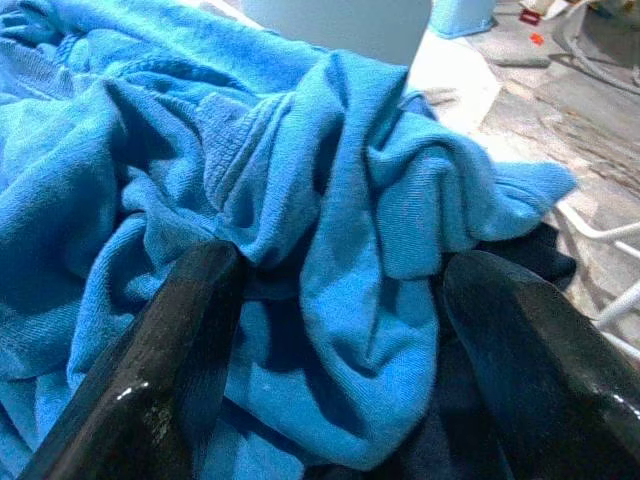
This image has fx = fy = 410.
Tell me if the blue shirt located at (301, 229) is nearer to the camera than 8.8in.
(A) Yes
(B) No
Answer: A
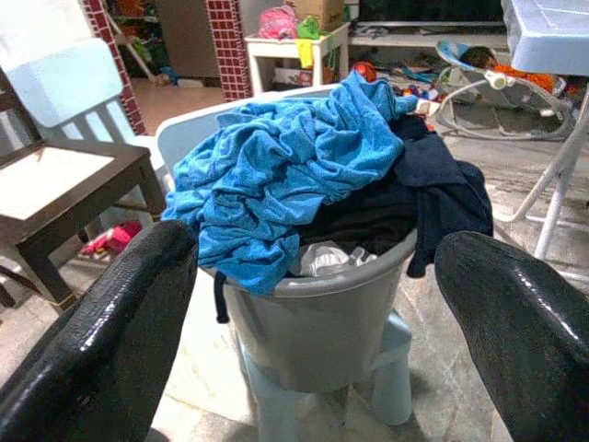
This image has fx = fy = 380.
Tell me if the surface at (22, 282) is nearer to the camera than 70in.
(A) Yes
(B) No
Answer: A
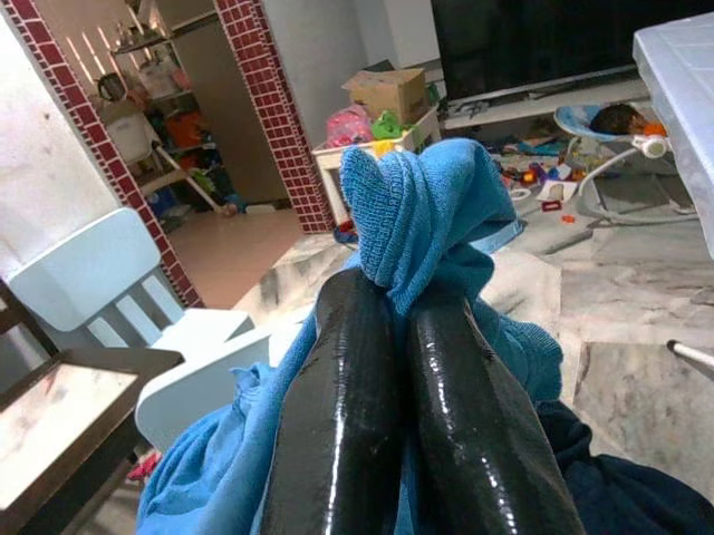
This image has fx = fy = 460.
Tell me if the bright blue cloth garment located at (430, 229) is nearer to the camera than 1.4in.
(A) Yes
(B) No
Answer: B
